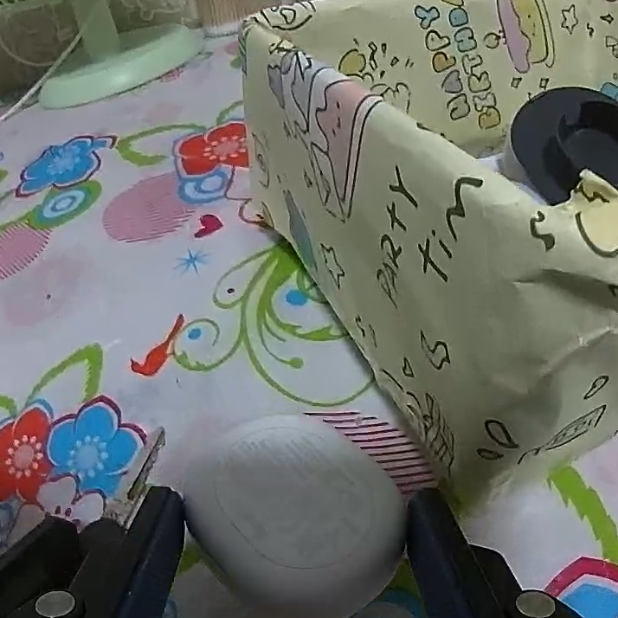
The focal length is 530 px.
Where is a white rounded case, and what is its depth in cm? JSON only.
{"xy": [294, 531], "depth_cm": 10.8}
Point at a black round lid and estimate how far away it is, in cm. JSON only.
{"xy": [588, 143], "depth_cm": 15.8}
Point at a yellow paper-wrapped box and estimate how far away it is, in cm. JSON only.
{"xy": [513, 259], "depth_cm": 7.3}
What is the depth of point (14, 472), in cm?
17.3
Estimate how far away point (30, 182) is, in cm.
32.3
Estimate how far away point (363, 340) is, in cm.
16.1
